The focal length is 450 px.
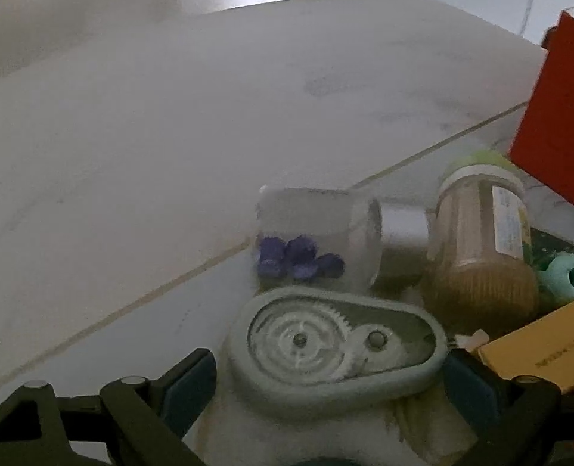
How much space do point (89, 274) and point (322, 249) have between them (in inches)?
4.11

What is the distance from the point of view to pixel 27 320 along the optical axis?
169 mm

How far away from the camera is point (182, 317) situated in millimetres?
175

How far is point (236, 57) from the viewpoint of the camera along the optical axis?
0.340 m

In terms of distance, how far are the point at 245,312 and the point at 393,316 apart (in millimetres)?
55

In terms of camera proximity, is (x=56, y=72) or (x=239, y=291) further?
(x=56, y=72)

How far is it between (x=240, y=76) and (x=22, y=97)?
0.582 feet

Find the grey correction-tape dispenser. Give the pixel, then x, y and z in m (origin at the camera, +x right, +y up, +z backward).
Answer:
(335, 349), at (0.017, -0.040, -0.151)

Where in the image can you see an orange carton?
(556,349)

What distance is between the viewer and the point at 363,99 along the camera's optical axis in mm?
300

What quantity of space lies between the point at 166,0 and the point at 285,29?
736 millimetres

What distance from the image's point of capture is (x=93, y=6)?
0.841 meters

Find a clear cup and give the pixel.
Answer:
(319, 237)

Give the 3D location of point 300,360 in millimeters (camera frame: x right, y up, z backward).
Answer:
(4, -44, -149)

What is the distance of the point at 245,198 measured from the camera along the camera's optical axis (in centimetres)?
22.4

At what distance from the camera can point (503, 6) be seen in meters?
1.681

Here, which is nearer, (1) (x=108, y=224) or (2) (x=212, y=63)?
(1) (x=108, y=224)

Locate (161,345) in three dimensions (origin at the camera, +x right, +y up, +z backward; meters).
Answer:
(-0.049, -0.043, -0.165)

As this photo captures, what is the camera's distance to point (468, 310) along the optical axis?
154 mm

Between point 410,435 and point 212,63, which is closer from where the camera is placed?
point 410,435
